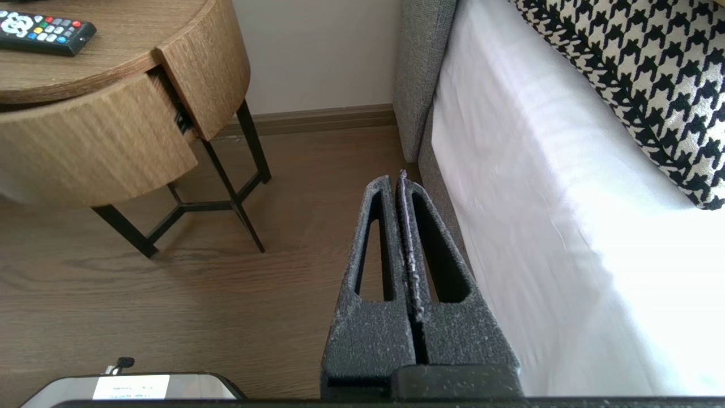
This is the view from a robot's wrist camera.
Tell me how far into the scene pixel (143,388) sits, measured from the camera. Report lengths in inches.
about 19.4 inches
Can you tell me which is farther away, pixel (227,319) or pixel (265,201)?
pixel (265,201)
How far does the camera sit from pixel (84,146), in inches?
about 16.8 inches
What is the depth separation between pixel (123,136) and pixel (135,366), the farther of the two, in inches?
about 12.2 inches
